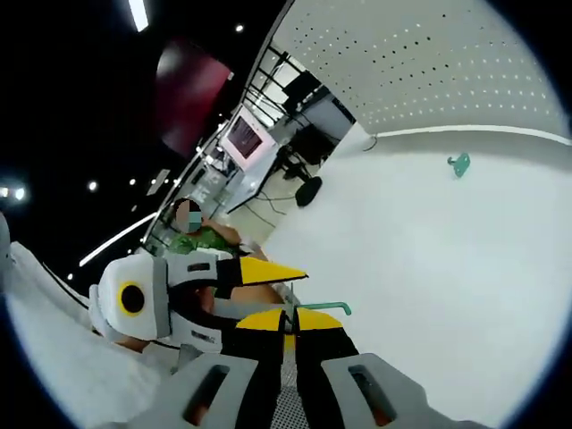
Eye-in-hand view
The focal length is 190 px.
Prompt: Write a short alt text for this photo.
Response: Yellow-tipped grippers work at a white surface beside a perforated panel, with a small green hook lying nearby.

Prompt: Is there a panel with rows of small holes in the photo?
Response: Yes, there is a light-coloured panel with rows of small holes.

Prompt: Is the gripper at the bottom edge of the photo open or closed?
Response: Closed or nearly closed

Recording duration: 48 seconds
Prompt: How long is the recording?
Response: 48 seconds

Prompt: Let me know whether the white table @ <429, 259> is farther from the camera than 8 centimeters.
Response: yes

